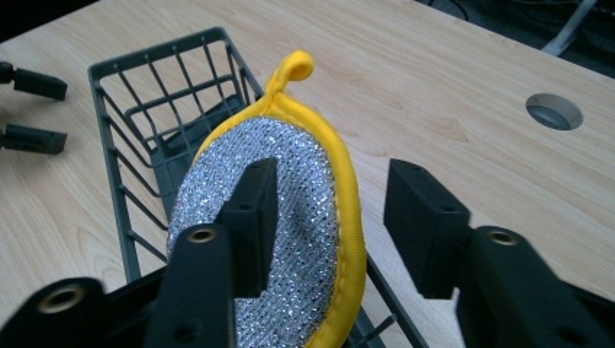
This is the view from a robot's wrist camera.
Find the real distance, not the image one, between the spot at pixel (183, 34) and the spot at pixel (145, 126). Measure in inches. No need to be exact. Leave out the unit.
6
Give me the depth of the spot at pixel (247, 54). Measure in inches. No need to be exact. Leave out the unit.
14
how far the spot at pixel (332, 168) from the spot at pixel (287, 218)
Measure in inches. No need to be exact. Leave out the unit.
1
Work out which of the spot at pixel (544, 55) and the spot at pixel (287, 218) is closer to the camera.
spot at pixel (287, 218)
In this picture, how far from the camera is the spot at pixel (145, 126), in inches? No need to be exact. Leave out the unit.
12
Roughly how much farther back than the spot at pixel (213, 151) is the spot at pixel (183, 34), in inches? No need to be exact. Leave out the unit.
9
